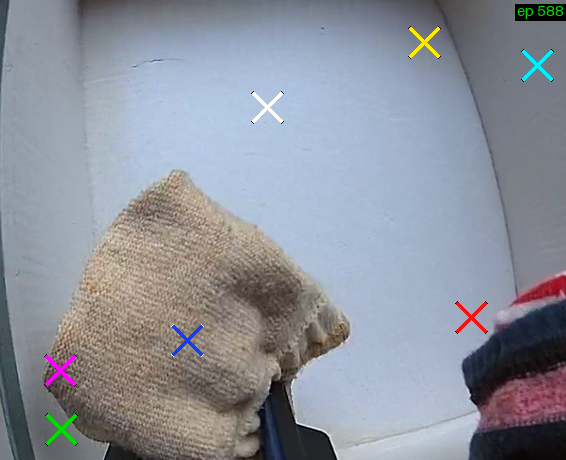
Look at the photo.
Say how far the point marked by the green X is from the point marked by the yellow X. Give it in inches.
9.5 in
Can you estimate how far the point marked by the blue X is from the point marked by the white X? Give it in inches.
5.5 in
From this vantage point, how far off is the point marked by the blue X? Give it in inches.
2.9 in
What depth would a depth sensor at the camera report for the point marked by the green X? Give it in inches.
3.7 in
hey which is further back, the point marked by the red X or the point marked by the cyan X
The point marked by the red X
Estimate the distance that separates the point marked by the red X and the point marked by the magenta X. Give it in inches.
7.2 in
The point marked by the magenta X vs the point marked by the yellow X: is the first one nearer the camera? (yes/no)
Yes
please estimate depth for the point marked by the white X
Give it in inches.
7.6 in
